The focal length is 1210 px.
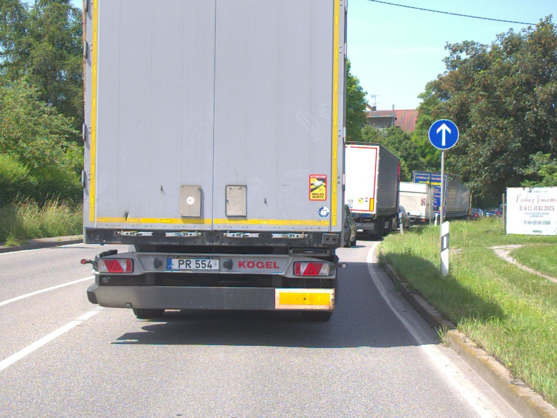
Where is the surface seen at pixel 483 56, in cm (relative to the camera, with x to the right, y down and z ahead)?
(978, -722, 5764)

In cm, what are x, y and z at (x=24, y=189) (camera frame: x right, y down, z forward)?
(-781, -59, 3708)

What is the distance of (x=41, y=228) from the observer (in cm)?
3554

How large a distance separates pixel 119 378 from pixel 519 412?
131 inches

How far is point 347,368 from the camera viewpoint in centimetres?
1092

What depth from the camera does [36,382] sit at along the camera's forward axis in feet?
31.5

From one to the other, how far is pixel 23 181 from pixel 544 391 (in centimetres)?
3024

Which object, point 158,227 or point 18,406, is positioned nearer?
point 18,406

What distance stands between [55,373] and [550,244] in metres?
30.0

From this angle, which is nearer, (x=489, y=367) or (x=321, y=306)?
(x=489, y=367)

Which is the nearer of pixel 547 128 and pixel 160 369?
pixel 160 369

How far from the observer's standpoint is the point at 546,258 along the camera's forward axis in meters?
31.6

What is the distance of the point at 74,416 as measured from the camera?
8.35 m

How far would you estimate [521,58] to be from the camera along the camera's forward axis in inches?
1989

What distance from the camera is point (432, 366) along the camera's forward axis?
426 inches

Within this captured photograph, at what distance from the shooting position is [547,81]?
163 ft

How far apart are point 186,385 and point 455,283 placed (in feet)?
29.5

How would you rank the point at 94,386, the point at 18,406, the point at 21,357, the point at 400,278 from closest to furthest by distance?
the point at 18,406
the point at 94,386
the point at 21,357
the point at 400,278

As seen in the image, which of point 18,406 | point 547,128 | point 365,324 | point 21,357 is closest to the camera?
point 18,406

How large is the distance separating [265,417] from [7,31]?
4677cm

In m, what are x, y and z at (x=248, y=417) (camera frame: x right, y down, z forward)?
(-0.20, 1.41, 8.21)

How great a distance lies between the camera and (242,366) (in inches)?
425

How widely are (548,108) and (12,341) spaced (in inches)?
1519
